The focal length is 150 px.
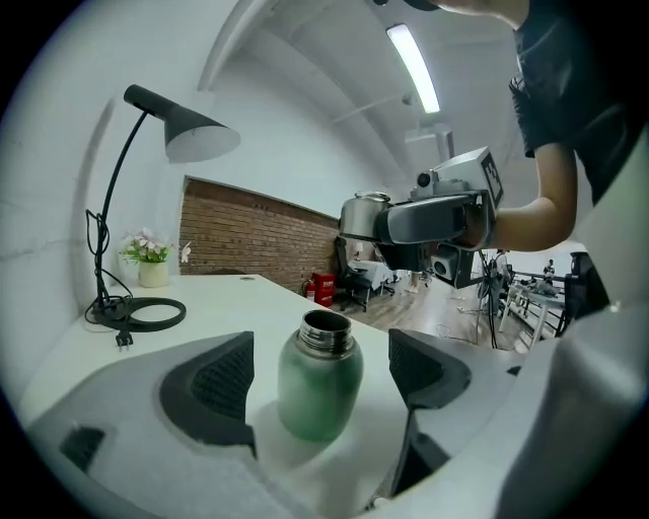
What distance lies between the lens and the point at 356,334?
12.25 inches

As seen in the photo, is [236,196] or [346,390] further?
[236,196]

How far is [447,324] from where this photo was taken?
7.094ft

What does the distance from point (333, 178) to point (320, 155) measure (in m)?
0.414

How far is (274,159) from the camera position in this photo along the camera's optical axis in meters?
1.548

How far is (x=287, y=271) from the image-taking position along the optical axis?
2109mm

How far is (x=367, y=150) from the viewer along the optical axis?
291.6 centimetres

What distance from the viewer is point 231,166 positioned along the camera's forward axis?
1.238 m

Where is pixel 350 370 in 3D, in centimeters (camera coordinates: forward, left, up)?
(9.2, -1.9, -7.9)

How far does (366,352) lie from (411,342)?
0.230 meters

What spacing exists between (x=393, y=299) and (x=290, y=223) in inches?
115.31

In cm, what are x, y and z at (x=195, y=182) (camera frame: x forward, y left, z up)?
(113.0, 123.4, 72.6)

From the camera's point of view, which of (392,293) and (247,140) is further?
(392,293)

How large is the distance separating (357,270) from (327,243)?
846 millimetres

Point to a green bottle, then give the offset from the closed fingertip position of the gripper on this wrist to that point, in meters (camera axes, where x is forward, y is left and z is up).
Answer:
(319,380), offset (-0.024, 0.010, -0.028)

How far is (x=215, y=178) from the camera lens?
115.9 cm

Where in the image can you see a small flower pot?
(153, 267)

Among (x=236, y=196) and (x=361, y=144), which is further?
(x=361, y=144)

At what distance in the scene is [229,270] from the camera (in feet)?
4.027
